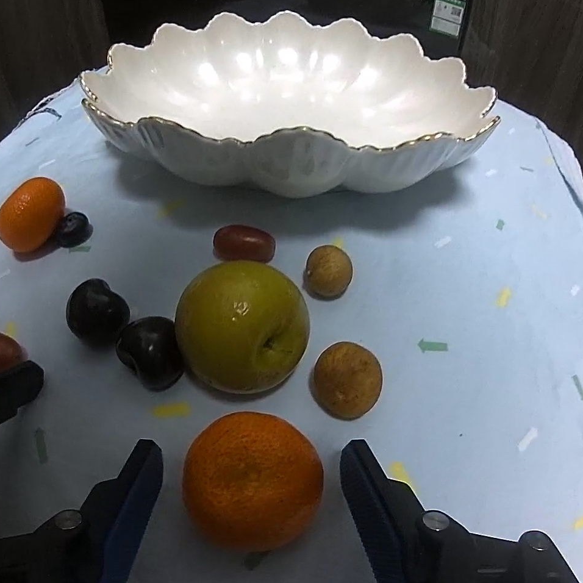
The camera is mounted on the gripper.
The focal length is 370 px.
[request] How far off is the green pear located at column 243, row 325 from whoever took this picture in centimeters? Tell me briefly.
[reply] Approximately 11.6 centimetres.
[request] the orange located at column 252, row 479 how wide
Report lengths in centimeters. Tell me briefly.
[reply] Maybe 4.0 centimetres.
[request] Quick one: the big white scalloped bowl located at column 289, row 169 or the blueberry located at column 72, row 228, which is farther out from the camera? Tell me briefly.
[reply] The blueberry.
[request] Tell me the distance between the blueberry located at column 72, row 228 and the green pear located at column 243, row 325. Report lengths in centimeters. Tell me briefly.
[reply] 13.7 centimetres
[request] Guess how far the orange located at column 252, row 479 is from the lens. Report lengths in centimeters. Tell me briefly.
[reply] About 9.4 centimetres.
